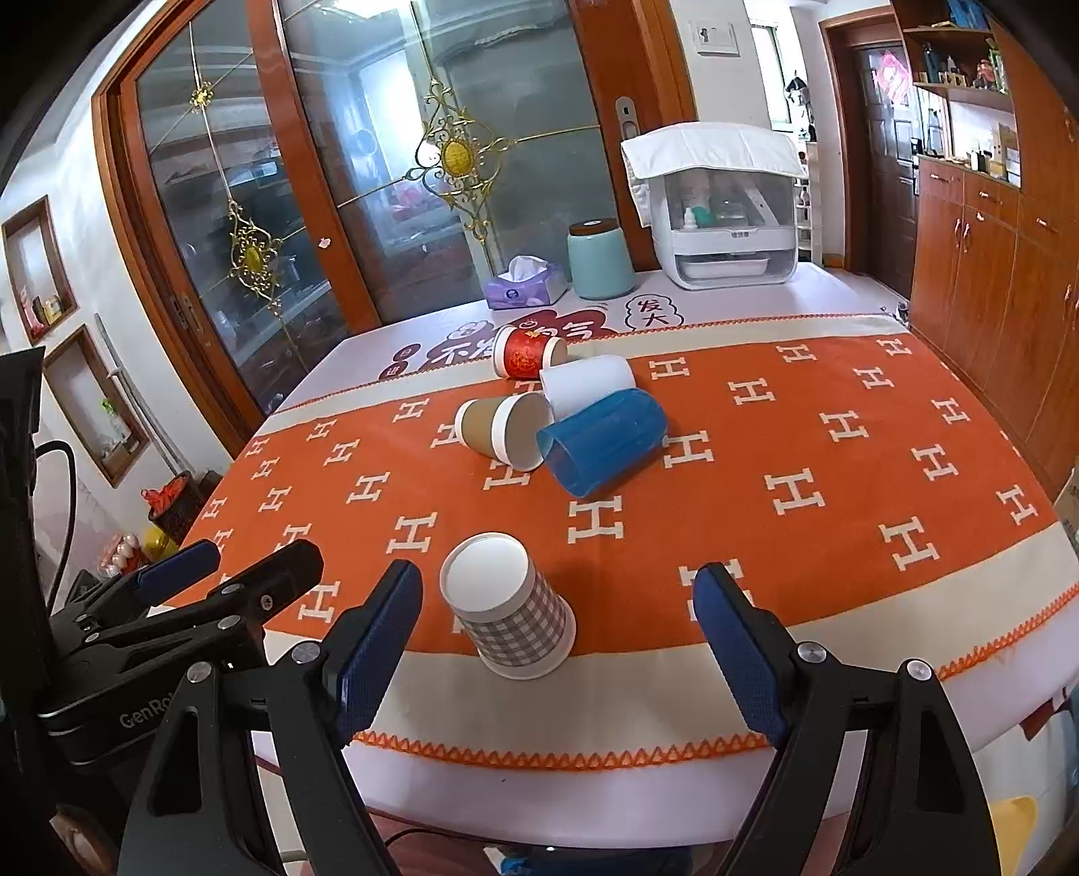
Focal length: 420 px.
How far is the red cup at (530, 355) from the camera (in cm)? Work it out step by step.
Actual span ≈ 6.3 cm
Endpoints: (527, 379), (534, 330)
Apparent span = √((534 - 527)² + (379 - 330)²) = 49 px
Depth = focal length · actual span / apparent span = 420 · 6.3 / 49 = 54.0 cm
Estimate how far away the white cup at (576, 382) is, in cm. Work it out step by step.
Actual span ≈ 9.3 cm
Endpoints: (546, 396), (627, 361)
Apparent span = √((627 - 546)² + (396 - 361)²) = 88 px
Depth = focal length · actual span / apparent span = 420 · 9.3 / 88 = 44.4 cm
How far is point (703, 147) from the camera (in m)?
0.483
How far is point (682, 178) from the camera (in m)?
0.539
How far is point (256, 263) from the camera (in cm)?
81.6
